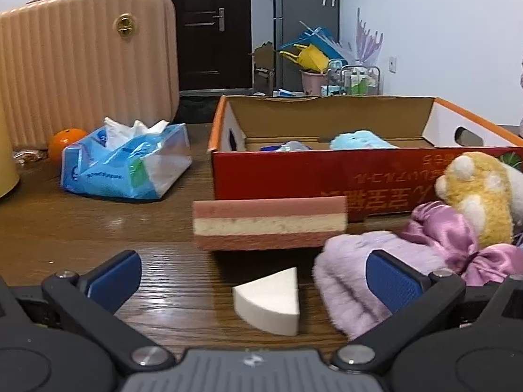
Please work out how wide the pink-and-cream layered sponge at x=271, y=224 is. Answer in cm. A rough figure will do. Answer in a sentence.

The estimated width of the pink-and-cream layered sponge at x=271, y=224 is 3 centimeters.

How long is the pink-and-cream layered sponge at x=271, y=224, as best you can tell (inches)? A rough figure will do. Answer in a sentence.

The longest visible dimension of the pink-and-cream layered sponge at x=271, y=224 is 4 inches.

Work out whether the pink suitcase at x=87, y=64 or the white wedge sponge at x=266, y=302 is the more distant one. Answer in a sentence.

Between the pink suitcase at x=87, y=64 and the white wedge sponge at x=266, y=302, the one lying at greater depth is the pink suitcase.

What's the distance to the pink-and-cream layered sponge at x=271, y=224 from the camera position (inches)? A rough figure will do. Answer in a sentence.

The distance from the camera to the pink-and-cream layered sponge at x=271, y=224 is 9 inches.

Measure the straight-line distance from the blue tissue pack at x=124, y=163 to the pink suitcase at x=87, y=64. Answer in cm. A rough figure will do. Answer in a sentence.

The real-world distance between the blue tissue pack at x=124, y=163 and the pink suitcase at x=87, y=64 is approximately 18 centimeters.

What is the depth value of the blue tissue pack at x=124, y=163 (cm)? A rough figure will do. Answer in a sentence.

The blue tissue pack at x=124, y=163 lies at roughly 35 centimeters from the camera.

